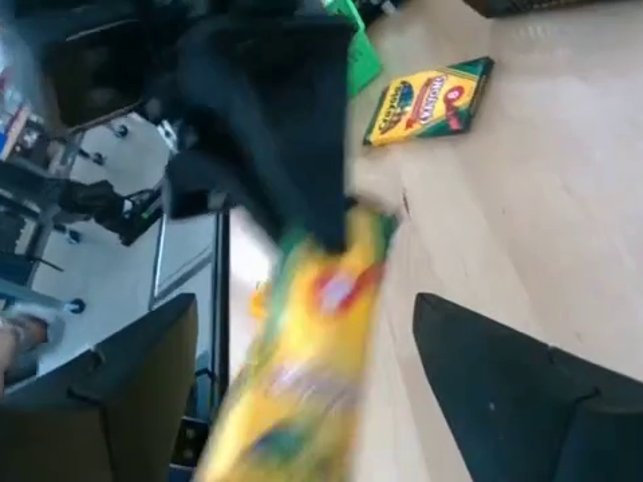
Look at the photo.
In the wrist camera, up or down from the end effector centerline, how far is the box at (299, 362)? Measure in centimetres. Down by 2.0 centimetres
